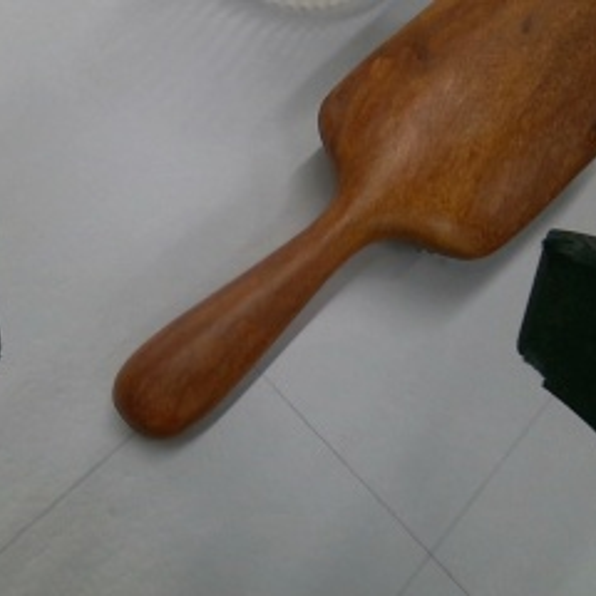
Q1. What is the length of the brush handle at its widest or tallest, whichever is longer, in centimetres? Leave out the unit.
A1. 9.7

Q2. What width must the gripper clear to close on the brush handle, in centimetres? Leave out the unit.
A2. 2.4

